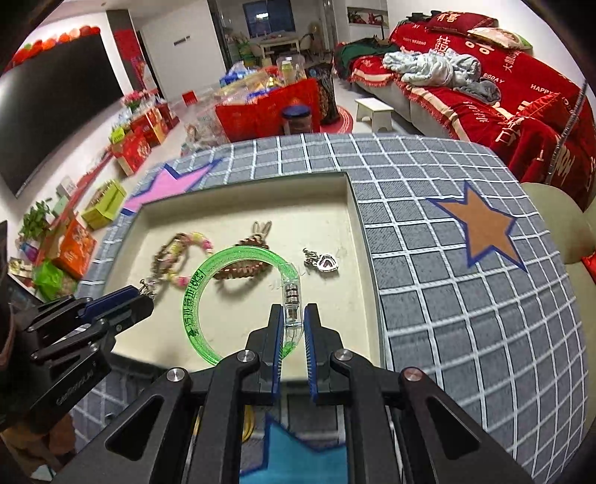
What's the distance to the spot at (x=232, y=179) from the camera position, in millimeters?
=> 335 millimeters
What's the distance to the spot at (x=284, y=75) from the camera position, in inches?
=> 32.4 inches
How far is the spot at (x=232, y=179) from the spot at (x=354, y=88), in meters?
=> 2.651 meters
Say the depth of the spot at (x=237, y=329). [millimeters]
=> 190 millimeters
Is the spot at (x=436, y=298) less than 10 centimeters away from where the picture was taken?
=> no
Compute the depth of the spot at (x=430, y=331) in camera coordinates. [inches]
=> 6.5 inches
